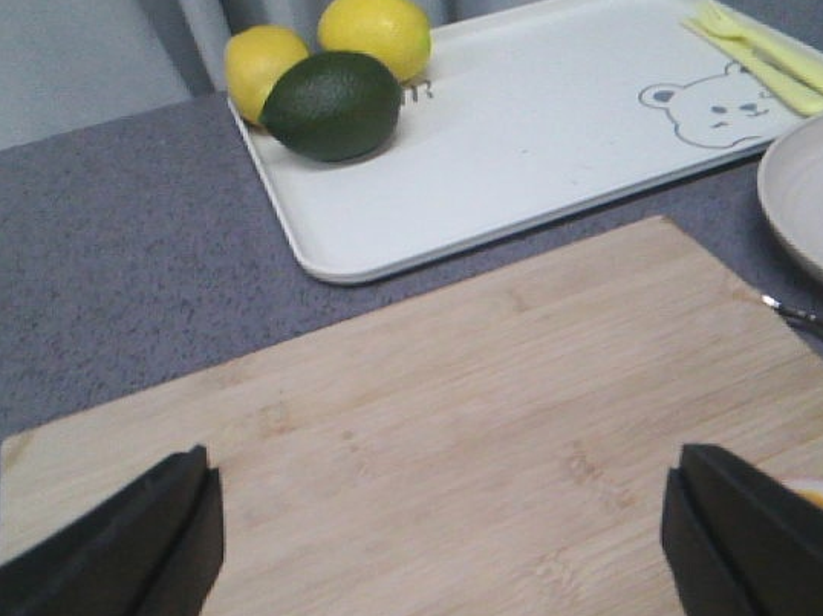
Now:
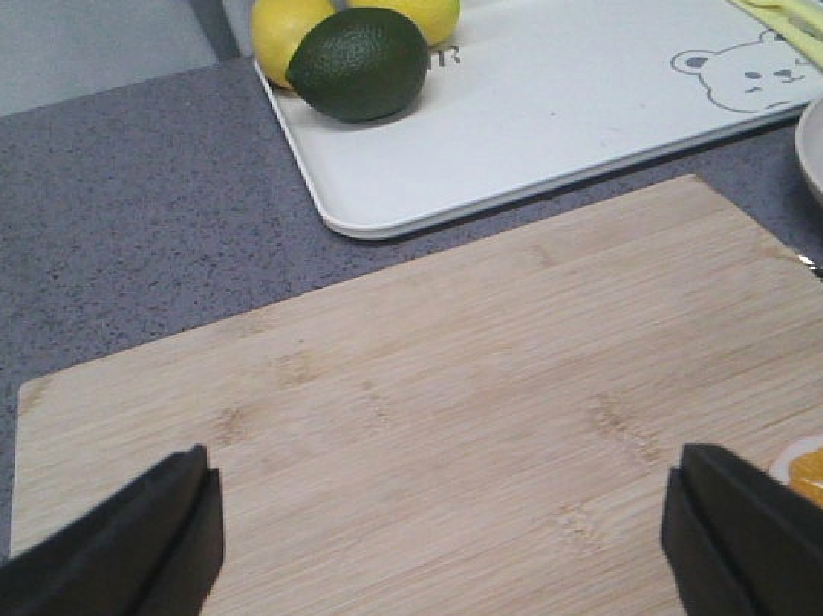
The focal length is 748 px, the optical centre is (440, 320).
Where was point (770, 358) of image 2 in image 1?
[737, 401]
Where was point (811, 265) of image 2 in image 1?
[776, 305]
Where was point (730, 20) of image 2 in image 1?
[695, 54]
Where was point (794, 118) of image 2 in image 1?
[759, 154]
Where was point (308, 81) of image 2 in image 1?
[282, 124]
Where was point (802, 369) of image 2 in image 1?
[768, 412]
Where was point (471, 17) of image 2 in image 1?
[444, 50]
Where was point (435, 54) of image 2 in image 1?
[408, 89]
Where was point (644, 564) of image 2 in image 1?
[620, 614]
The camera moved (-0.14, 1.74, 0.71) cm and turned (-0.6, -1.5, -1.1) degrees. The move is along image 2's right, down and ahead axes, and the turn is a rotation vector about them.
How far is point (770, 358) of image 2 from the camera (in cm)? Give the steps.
Same point in image 1: (737, 401)
Lens distortion: small
With the camera's turn undone = (737, 401) rotated by (0.6, 1.5, 1.1) degrees = (758, 400)
Parallax in y = 400 - 358 = 42 px
Pixels from centre = 400 - 320 = 80 px
Depth = (focal length * move down - pixels from centre * move ahead) / parallax = (748 * 1.74 - 80 * 0.71) / 42 = (1301.52 - 56.8) / 42 = 1244.72 / 42 = 29.6 cm
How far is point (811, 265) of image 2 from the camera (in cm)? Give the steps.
Same point in image 1: (776, 305)
Lens distortion: small
With the camera's turn undone = (776, 305) rotated by (0.6, 1.5, 1.1) degrees = (800, 304)
Parallax in y = 304 - 265 = 39 px
Pixels from centre = 304 - 320 = -16 px
Depth = (focal length * move down - pixels from centre * move ahead) / parallax = (748 * 1.74 - (-16) * 0.71) / 39 = (1301.52 - (-11.36)) / 39 = 1312.88 / 39 = 33.7 cm
